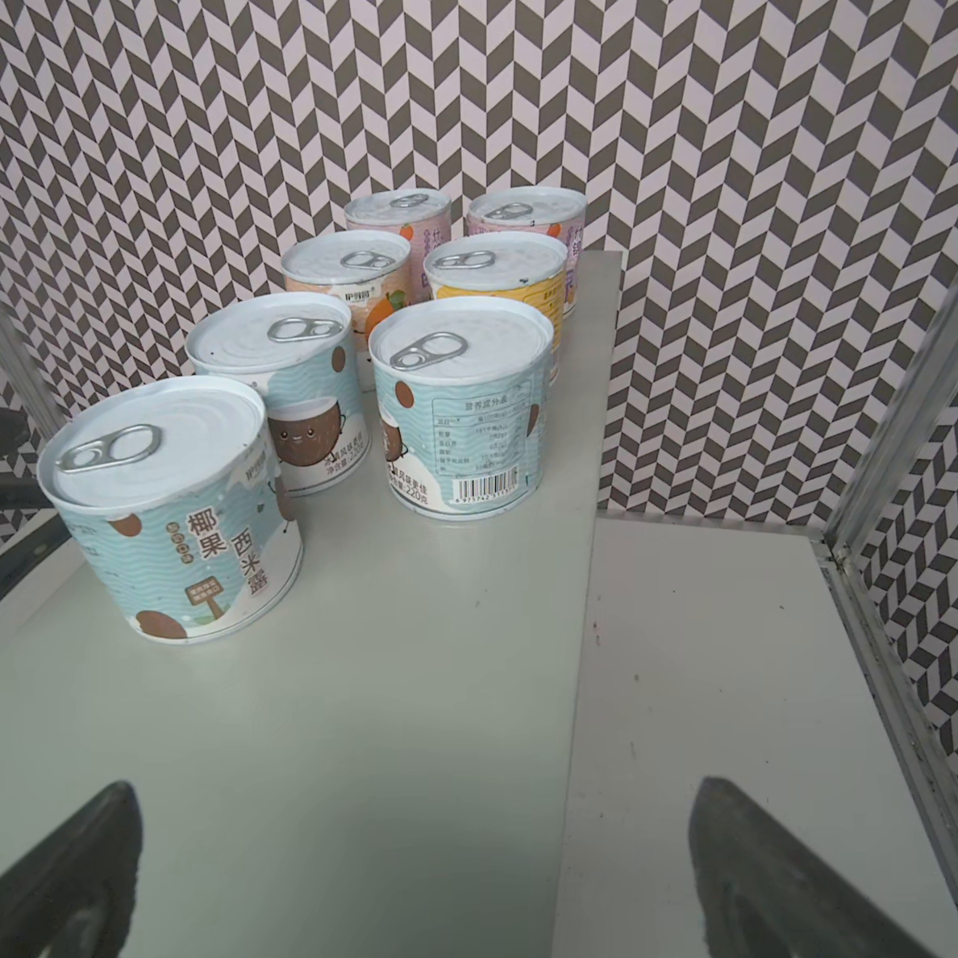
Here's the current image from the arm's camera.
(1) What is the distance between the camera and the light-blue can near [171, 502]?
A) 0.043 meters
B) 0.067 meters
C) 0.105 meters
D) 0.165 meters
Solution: D
